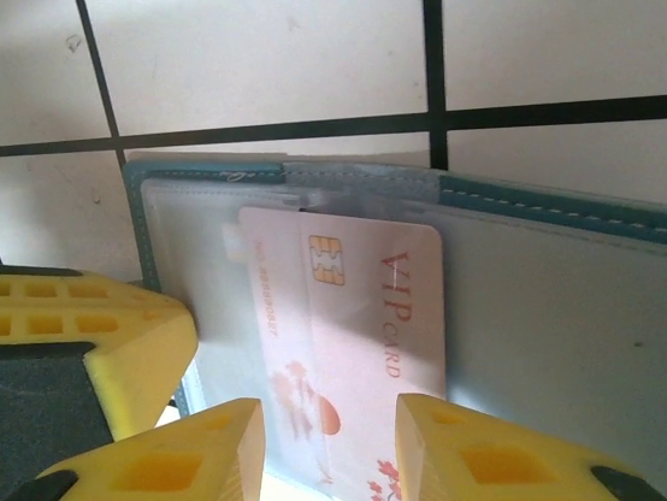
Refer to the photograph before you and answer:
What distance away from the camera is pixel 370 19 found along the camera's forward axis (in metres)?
0.097

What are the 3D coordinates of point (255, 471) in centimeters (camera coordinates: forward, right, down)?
(8.5, -1.4, 4.0)

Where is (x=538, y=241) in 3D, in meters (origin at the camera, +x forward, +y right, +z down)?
(0.091, 0.039, -0.002)

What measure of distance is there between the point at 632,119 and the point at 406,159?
0.042m

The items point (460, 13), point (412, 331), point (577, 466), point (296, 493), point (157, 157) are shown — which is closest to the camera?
point (577, 466)

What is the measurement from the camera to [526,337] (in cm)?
9.8

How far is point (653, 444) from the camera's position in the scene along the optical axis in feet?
0.312

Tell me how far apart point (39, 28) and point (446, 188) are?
0.439 ft

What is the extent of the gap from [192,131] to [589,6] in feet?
0.314

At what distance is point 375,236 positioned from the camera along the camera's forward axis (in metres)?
0.105

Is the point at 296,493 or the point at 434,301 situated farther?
the point at 296,493

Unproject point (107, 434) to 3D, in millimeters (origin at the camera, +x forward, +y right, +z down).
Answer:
(115, -56, 45)

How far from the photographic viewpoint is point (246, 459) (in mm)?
77

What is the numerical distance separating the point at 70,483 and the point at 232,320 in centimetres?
7.6

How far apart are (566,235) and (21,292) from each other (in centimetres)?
13.4

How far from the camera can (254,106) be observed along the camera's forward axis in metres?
0.117

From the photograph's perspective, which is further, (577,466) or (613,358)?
(613,358)

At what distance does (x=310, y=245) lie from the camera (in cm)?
11.2

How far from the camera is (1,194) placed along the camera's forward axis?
0.186 metres

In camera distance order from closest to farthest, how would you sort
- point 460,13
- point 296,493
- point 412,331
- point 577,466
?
point 577,466, point 460,13, point 412,331, point 296,493

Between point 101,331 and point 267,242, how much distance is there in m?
0.052

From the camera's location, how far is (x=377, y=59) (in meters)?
0.099
